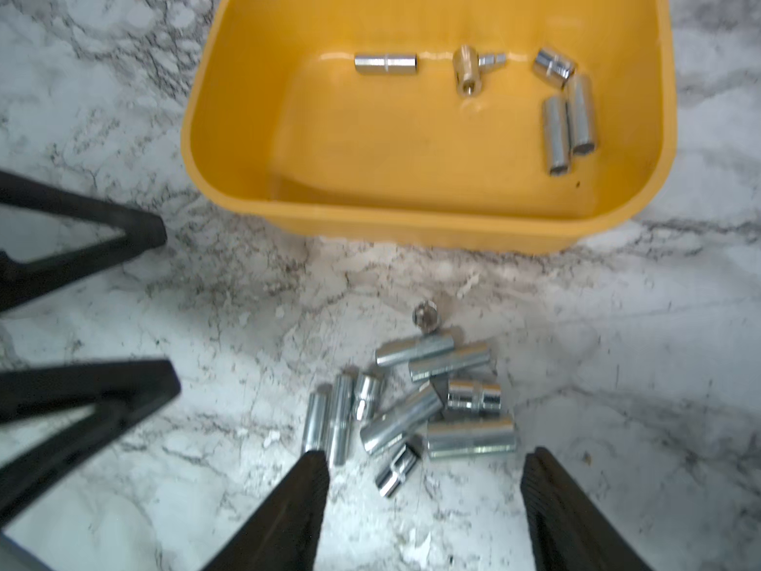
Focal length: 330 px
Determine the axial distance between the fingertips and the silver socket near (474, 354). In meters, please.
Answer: Roughly 0.094 meters
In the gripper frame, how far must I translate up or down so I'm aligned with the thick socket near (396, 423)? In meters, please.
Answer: 0.060 meters down
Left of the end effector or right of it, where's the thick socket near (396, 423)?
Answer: Left
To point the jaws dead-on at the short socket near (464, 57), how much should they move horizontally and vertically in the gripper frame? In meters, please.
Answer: 0.024 meters to the right, then 0.118 meters up
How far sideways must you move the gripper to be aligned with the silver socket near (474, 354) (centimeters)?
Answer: 2.7 centimeters to the right
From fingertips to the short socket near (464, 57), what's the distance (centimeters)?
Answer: Roughly 23.8 centimeters
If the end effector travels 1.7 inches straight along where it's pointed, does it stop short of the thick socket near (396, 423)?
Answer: Yes
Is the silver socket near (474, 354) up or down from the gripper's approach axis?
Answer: Down
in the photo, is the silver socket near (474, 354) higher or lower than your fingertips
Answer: Higher
